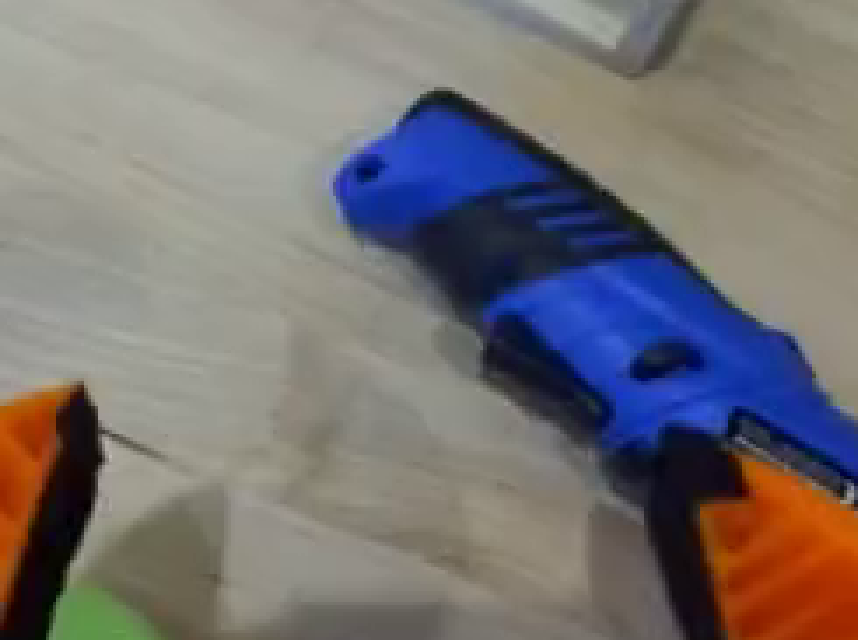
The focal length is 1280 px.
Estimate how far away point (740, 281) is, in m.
0.341
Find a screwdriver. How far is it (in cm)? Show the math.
Location: (639, 320)
Opposite edges: (601, 456), (731, 305)
Size in pixels = sqrt((731 - 601)**2 + (456 - 305)**2) = 199 px
Real size ~ 4.7 cm
Depth = focal length * real size / size in pixels = 1280 * 4.7 / 199 = 30.2 cm
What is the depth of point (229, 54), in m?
0.347
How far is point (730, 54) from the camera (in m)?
0.359
